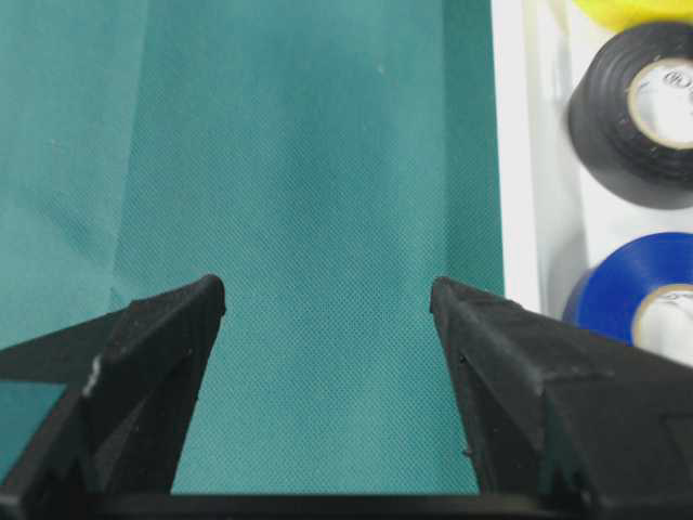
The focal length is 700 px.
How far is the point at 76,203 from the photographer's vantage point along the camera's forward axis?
270mm

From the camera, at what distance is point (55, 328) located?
10.11 inches

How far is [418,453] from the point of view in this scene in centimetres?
24.6

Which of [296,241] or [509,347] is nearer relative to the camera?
[509,347]

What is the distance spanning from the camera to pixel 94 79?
0.285 metres

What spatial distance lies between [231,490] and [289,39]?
0.585ft

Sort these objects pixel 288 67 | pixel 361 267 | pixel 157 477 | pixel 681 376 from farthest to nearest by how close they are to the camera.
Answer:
1. pixel 288 67
2. pixel 361 267
3. pixel 157 477
4. pixel 681 376

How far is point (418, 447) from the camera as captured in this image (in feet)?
0.810

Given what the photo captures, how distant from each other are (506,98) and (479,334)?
0.137m

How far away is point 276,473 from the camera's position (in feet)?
0.801

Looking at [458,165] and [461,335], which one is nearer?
[461,335]

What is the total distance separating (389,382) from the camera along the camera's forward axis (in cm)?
25.3

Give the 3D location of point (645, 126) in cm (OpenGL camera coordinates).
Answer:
(11.2, 5.3, -25.9)

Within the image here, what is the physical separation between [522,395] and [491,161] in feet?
0.621

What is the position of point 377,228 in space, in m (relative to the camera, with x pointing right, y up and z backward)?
(0.013, 0.016, -0.269)

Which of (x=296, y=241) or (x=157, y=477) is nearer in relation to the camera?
(x=157, y=477)

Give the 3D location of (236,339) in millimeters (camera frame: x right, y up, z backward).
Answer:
(-39, -25, -257)

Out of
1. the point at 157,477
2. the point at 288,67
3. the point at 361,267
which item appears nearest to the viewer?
the point at 157,477

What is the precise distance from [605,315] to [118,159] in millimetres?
190

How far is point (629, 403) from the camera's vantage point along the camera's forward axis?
3.28 inches

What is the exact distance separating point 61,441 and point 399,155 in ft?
0.703

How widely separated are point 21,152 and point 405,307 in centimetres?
16.2

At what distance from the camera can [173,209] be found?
0.270m
